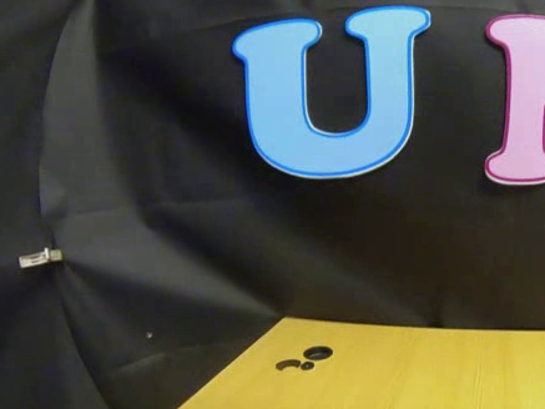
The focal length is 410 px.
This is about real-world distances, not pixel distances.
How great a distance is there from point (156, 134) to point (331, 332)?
0.565 m

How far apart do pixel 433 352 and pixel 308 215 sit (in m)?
0.344

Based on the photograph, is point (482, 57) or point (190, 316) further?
point (190, 316)

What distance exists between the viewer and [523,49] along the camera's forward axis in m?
0.486

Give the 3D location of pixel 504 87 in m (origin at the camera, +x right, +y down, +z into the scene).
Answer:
(0.329, -0.217, 0.514)

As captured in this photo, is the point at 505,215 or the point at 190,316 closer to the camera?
the point at 505,215

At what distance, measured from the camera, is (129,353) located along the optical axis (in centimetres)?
77.1

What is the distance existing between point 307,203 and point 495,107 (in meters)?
0.359

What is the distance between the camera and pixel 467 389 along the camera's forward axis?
1.491 feet

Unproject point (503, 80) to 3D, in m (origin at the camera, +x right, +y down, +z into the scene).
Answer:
(0.326, -0.230, 0.512)

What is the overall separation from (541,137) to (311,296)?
0.524 metres

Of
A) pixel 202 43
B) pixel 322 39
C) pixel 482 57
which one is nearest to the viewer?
pixel 482 57

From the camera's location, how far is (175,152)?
0.787 meters

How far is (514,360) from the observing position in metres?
0.496

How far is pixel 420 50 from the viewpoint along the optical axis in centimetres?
56.2

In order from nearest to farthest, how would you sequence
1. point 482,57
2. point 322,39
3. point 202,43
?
point 482,57 → point 322,39 → point 202,43

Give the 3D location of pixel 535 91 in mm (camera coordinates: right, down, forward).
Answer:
(372, -213, 489)

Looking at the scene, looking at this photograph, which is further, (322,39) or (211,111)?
(211,111)

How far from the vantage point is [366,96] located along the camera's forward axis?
1.986 feet

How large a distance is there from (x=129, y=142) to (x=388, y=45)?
55.7 cm

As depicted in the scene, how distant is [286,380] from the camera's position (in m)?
0.569

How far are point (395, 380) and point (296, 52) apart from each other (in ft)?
2.029

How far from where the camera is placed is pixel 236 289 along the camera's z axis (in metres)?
0.789
